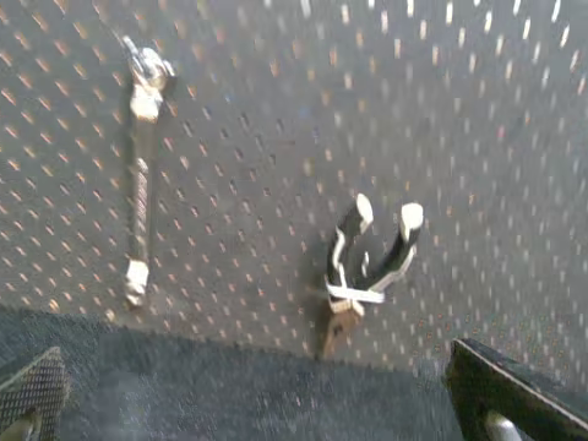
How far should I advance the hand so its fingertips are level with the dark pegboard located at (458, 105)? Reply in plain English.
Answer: Moving straight along its axis, the tool tip reaches the level of the dark pegboard located at (458, 105) after 21.8 centimetres.
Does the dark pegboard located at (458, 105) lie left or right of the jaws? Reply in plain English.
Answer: From the hand's current position, the dark pegboard located at (458, 105) is to the right.
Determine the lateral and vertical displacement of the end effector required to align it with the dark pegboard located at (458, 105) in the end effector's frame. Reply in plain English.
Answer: The in-plane displacement from the gripper axis to the dark pegboard located at (458, 105) amounts to 13.2 centimetres to the right and 2.4 centimetres up.
